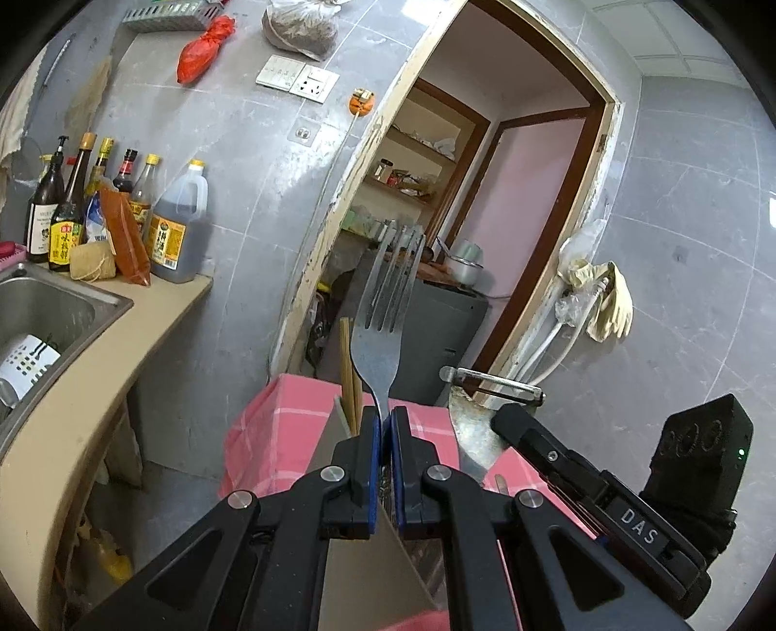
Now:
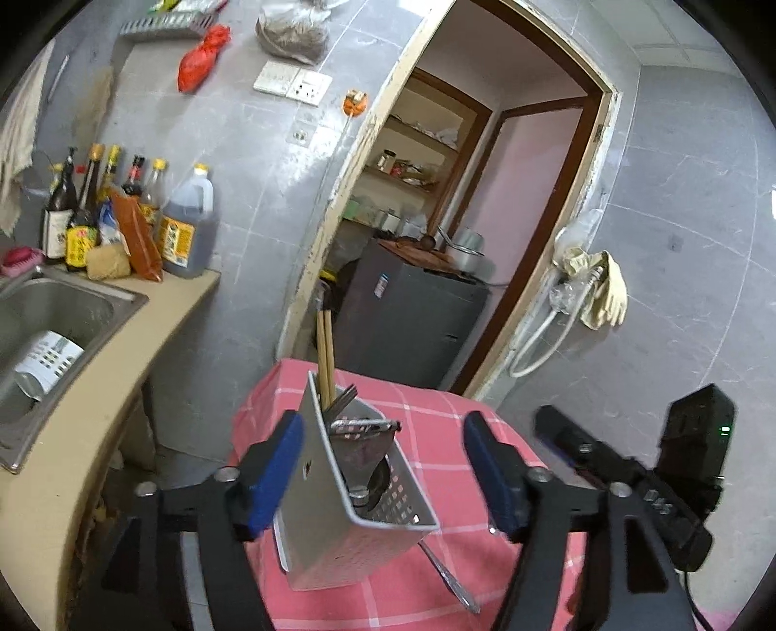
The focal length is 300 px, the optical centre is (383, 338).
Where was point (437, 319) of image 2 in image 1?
[436, 332]
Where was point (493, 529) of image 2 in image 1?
hidden
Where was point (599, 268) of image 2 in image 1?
[605, 279]
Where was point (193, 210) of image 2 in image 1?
[185, 209]
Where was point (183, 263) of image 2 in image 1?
[173, 266]
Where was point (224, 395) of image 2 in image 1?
[215, 410]
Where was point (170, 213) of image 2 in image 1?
[161, 212]
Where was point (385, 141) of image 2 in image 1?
[384, 150]
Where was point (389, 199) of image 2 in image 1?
[385, 210]
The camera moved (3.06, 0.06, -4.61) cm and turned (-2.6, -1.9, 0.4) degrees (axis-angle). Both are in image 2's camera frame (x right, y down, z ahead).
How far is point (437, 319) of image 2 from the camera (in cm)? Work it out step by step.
Same point in image 1: (436, 332)
Lens distortion: small
Without the rotation = (436, 332) rotated by (2.6, 1.9, -0.4) degrees = (446, 318)
Parallax in x = 446 − 437 = 9 px, too small to triangulate
Depth ≈ 133.9 cm
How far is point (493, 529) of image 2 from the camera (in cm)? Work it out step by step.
Same point in image 1: hidden, so can't triangulate
Depth ≈ 32.6 cm
